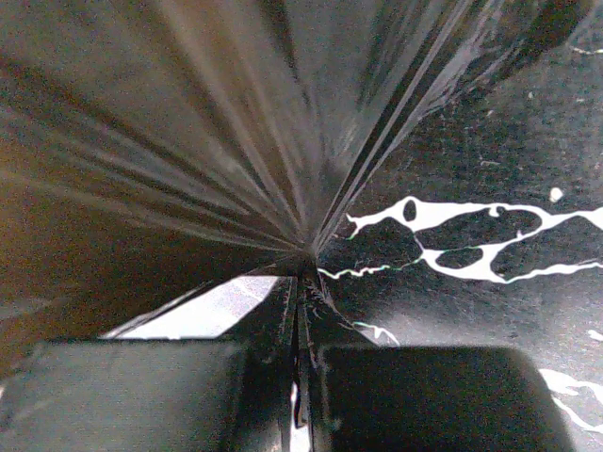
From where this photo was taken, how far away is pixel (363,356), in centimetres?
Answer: About 4.1 centimetres.
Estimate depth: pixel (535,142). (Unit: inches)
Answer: About 3.4 inches.
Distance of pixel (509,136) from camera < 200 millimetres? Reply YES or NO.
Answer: YES.
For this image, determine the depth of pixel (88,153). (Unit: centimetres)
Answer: About 13.9 centimetres.
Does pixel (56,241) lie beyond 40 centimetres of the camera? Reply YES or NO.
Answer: NO.
